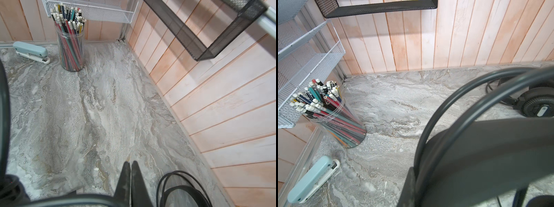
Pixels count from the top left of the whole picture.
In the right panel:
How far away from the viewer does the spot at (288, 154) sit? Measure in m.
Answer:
0.368 metres or so.
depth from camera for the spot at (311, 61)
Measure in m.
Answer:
Its depth is about 0.441 metres.
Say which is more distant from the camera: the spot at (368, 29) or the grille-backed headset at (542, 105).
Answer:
Looks like the spot at (368, 29).
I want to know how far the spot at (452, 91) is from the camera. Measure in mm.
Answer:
It's about 491 millimetres away.
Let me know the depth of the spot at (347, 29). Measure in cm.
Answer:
I'd estimate 50.4 centimetres.
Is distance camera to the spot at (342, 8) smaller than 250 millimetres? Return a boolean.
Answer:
false
